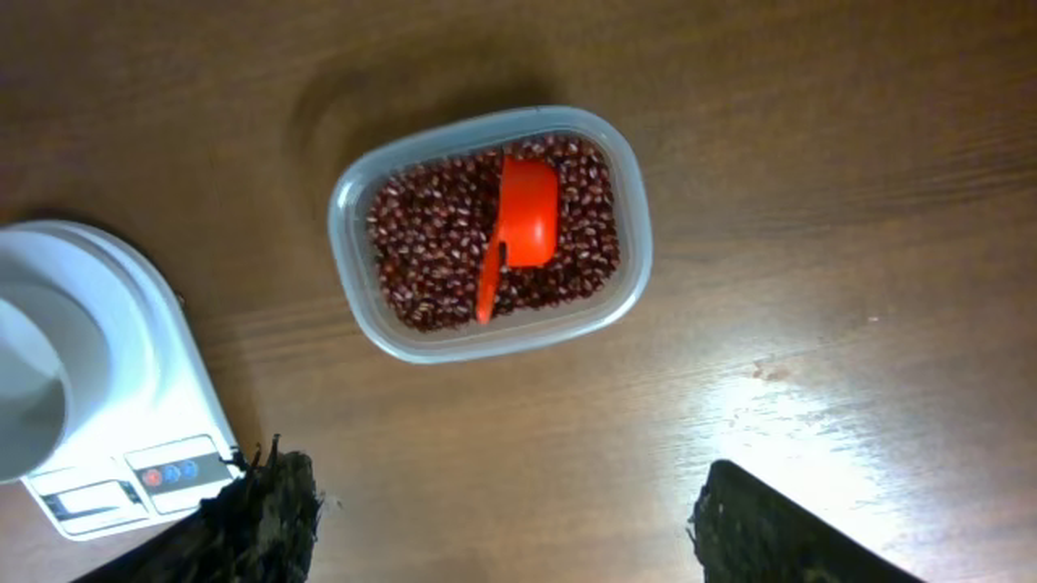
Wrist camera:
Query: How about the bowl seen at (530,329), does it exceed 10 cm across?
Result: Yep
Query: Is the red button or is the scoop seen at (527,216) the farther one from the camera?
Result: The red button
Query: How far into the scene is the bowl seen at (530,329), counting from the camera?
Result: Approx. 28.2 cm
